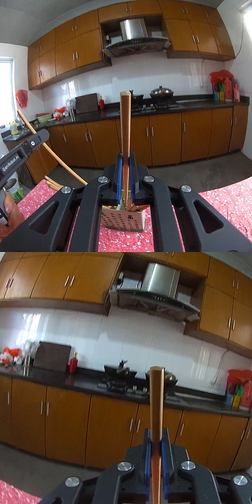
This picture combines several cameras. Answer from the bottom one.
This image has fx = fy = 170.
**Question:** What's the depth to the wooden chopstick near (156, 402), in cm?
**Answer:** 9.0 centimetres

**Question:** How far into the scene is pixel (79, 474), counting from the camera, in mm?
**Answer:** 1268 millimetres

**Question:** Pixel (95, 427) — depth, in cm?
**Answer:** 130.5 centimetres

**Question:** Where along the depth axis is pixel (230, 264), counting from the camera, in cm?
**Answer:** 143.7 centimetres

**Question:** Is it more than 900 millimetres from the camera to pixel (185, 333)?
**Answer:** yes

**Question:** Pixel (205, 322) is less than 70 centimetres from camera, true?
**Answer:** no

